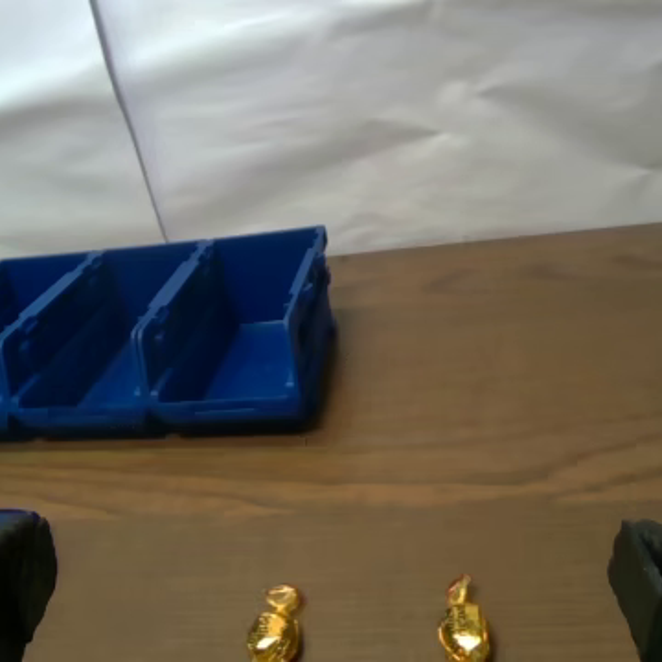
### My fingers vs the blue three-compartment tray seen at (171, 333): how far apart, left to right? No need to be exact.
12 cm left, roughly.

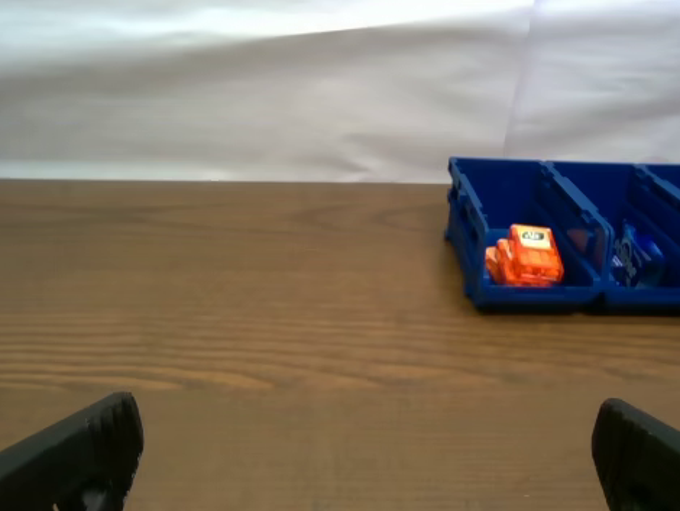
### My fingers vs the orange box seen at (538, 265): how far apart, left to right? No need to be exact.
13 cm right, roughly.

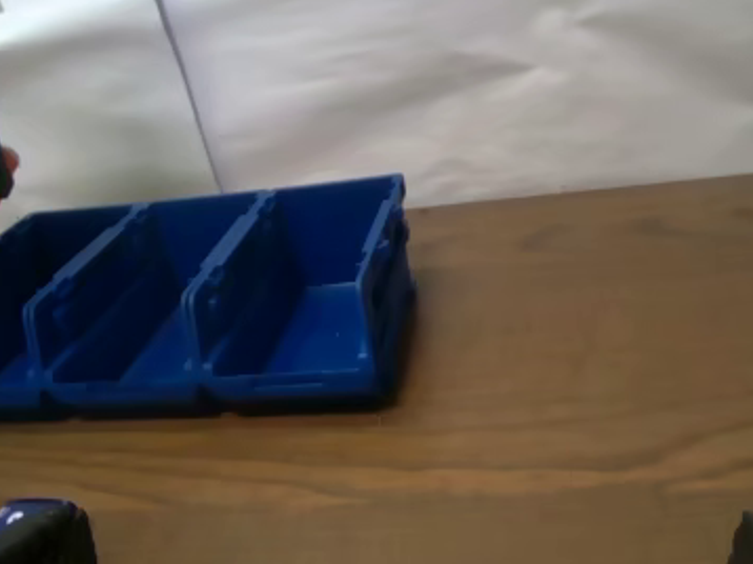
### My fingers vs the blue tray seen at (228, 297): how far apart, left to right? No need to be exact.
12 cm left, roughly.

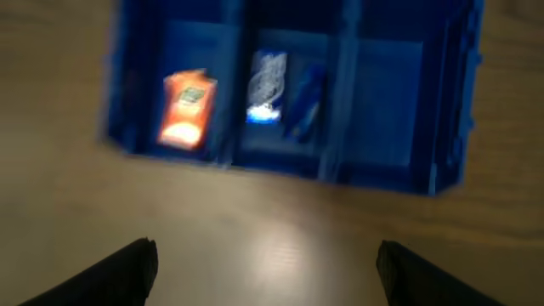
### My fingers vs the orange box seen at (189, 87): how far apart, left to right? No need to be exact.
8 cm left, roughly.

